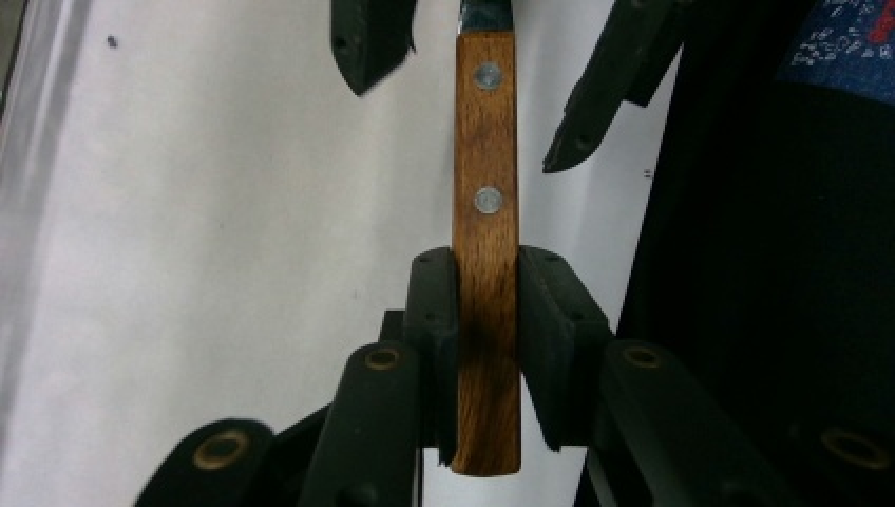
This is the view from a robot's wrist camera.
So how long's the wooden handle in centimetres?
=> 8.3
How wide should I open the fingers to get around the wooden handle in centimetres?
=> 1.2
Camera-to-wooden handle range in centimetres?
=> 8.6
